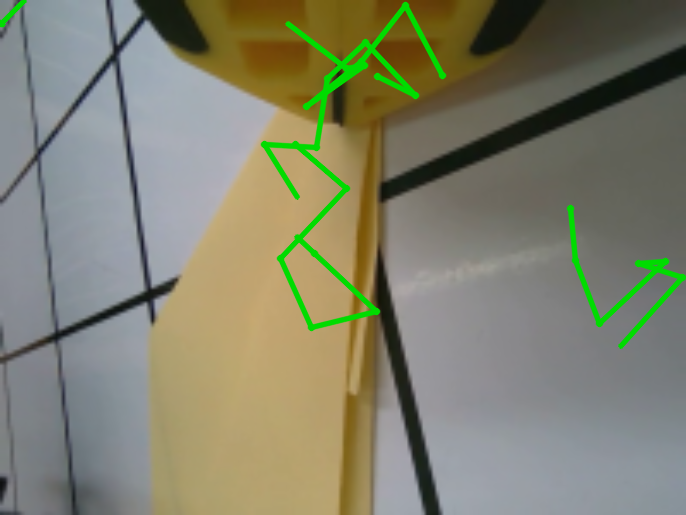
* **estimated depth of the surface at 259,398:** 0.11 m
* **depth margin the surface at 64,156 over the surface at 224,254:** 0.08 m
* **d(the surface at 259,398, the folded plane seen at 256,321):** 0.02 m
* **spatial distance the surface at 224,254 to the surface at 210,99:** 0.05 m
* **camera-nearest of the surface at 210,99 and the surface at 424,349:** the surface at 424,349
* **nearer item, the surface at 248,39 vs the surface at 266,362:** the surface at 248,39
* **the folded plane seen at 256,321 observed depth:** 0.11 m
